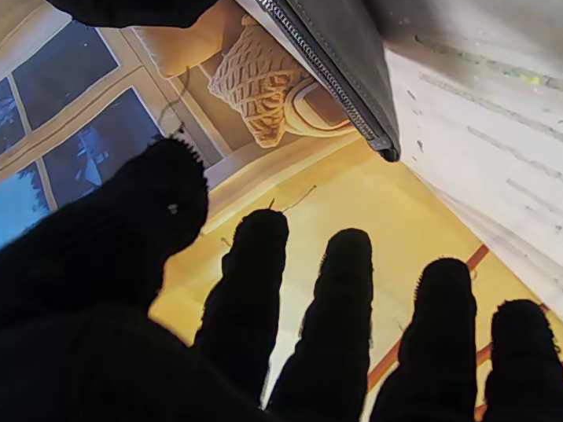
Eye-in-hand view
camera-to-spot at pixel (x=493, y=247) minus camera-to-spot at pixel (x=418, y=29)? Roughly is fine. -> 7 inches.
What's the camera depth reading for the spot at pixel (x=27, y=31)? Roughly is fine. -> 37 inches.
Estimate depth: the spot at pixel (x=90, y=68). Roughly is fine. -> 33 inches.
